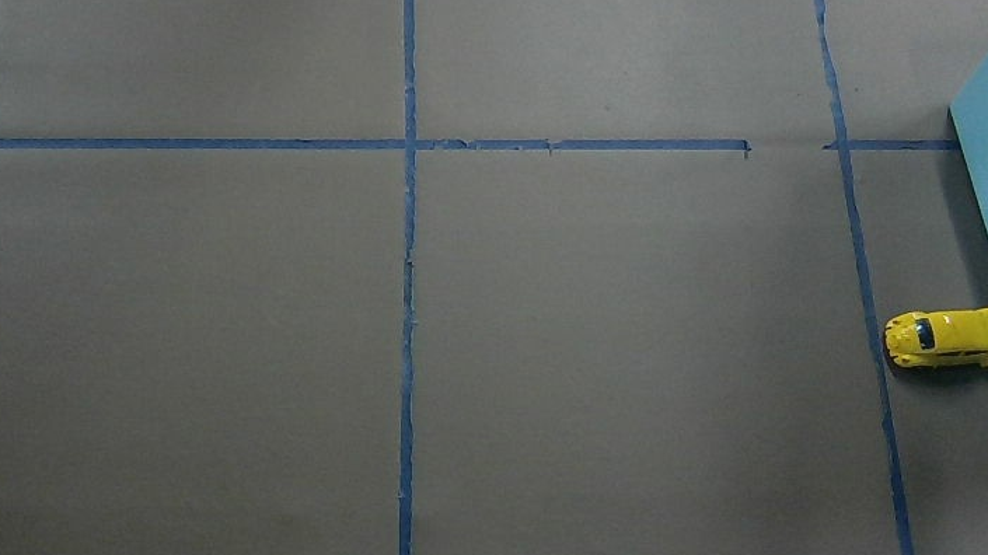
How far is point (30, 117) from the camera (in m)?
0.900
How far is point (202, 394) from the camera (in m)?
0.817
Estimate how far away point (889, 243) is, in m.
0.863
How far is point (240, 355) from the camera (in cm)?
82.6
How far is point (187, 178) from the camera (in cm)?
88.6
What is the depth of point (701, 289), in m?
0.854
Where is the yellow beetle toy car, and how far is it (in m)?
(977, 335), 0.798 m
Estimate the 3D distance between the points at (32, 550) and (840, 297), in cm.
69.9
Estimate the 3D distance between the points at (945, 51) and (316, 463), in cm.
70.3
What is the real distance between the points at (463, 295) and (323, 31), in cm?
29.7
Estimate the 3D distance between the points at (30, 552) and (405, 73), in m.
0.524
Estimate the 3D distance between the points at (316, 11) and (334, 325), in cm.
31.7
